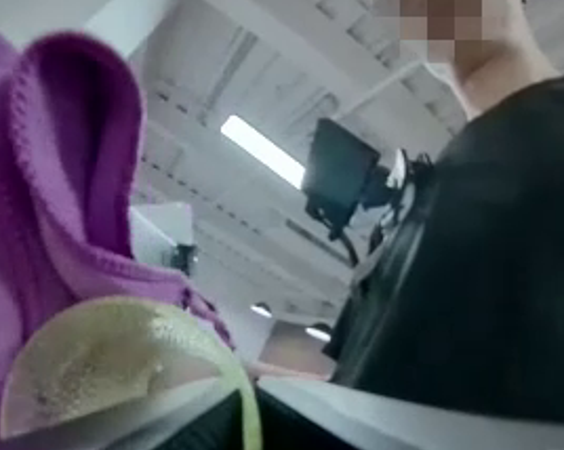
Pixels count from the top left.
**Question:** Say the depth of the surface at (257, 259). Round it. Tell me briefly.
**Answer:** 4.2 m from the camera.

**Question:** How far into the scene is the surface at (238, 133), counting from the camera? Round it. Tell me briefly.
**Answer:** Maybe 2.2 m.

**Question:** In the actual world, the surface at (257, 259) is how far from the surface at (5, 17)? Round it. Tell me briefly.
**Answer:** Just about 3.8 m.

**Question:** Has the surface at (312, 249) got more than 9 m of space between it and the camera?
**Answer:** No.

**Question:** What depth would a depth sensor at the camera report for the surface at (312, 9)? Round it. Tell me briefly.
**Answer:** Roughly 1.6 m.

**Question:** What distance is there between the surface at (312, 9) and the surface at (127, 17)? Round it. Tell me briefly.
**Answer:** Around 1.0 m.

